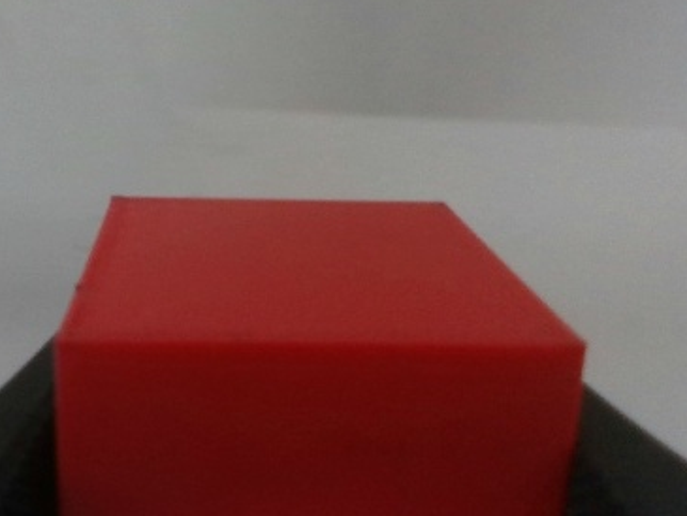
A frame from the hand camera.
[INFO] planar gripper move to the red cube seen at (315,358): 0.00m to the right and 0.02m up
